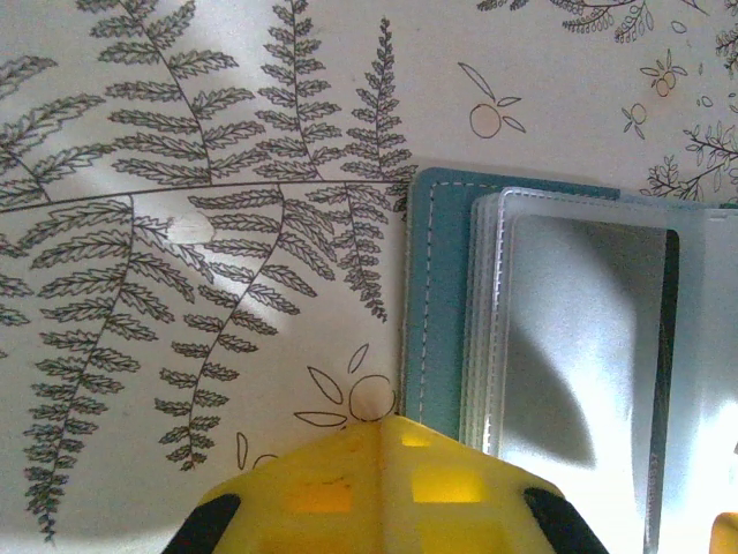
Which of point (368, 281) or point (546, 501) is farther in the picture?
point (368, 281)

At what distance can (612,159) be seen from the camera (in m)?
0.119

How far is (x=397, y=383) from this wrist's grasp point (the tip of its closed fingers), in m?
0.012

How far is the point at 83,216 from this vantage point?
0.072m

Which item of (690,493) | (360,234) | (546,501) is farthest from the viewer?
(690,493)

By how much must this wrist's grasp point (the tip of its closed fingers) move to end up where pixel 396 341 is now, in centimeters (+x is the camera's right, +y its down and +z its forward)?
(0.3, -2.1, 0.2)

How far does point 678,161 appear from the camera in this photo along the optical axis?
0.130 metres

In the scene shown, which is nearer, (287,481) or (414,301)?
(287,481)

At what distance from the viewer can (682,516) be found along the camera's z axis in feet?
0.398

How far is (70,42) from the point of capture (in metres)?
0.071

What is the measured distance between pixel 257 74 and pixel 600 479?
0.382 feet

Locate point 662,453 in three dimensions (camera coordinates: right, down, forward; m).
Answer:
(0.075, 0.045, 0.115)

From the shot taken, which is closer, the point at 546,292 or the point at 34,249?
the point at 34,249

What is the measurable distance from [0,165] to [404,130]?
7.0cm

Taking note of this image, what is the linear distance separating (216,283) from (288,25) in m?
0.050

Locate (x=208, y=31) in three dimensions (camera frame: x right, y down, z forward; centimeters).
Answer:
(-2.9, -4.3, 7.9)

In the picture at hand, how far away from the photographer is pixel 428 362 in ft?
0.306

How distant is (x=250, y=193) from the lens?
0.083 m

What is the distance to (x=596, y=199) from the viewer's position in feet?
0.319

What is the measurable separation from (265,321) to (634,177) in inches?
4.19

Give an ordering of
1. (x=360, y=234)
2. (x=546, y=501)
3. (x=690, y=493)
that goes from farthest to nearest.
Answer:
(x=690, y=493) > (x=360, y=234) > (x=546, y=501)

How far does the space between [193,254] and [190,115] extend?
24mm

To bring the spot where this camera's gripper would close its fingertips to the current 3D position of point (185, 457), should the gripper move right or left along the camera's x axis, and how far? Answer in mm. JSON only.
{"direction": "left", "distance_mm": 36}

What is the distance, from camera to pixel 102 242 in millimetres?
74

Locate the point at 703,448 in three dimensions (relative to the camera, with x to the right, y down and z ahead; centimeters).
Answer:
(9.1, 4.7, 12.3)

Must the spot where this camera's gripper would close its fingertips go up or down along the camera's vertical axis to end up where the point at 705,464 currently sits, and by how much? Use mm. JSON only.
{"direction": "down", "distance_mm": 18}

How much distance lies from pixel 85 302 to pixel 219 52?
4.9cm
